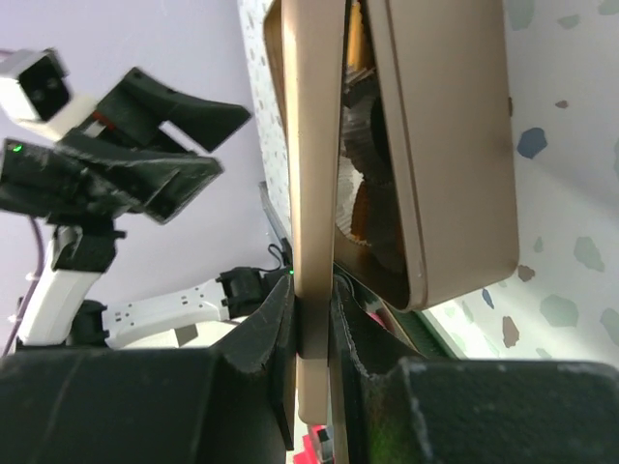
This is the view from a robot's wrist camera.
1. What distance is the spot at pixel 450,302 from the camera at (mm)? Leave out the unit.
255
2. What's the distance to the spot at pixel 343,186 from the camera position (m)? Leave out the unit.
0.333
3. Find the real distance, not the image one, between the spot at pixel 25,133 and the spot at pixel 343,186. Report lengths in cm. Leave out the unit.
65.8
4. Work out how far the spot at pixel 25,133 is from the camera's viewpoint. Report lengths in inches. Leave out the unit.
26.5
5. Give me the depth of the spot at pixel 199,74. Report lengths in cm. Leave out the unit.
71.6
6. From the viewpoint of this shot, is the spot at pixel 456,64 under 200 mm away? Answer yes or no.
Yes.
